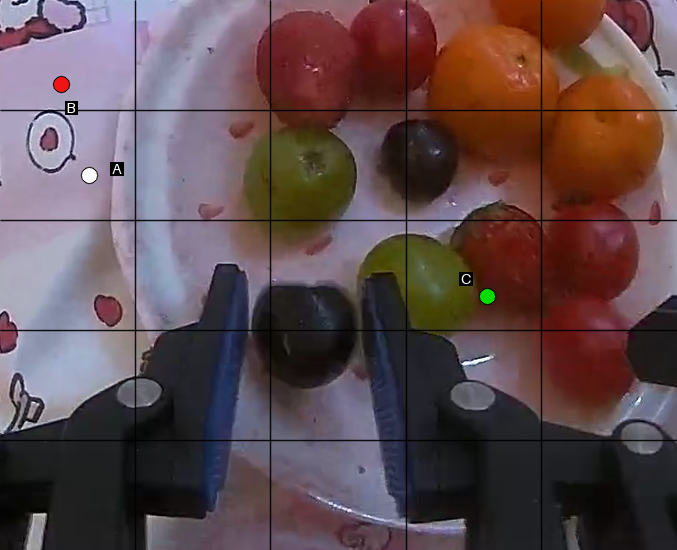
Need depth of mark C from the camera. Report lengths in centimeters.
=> About 16.3 centimeters
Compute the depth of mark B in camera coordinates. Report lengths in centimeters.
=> About 14.2 centimeters
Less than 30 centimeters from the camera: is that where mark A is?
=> Yes
